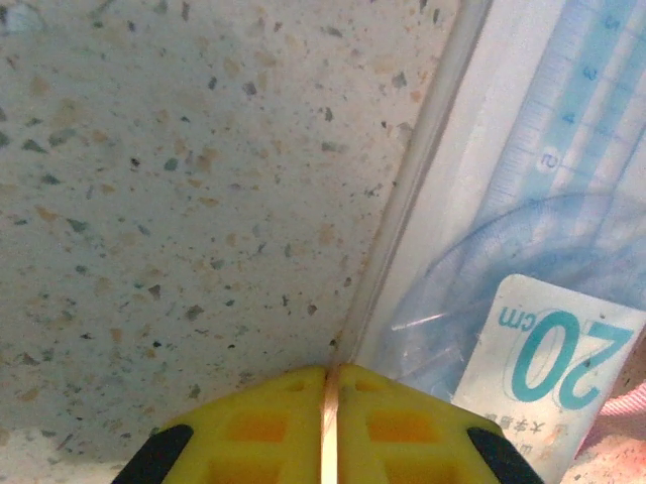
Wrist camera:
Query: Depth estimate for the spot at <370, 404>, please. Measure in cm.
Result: 7.1 cm
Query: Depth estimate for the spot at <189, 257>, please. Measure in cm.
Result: 7.0 cm
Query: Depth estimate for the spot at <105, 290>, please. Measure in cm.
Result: 6.6 cm
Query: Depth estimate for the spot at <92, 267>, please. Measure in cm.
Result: 6.4 cm
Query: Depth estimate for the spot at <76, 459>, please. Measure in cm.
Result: 7.4 cm
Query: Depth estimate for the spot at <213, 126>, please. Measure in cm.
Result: 6.4 cm
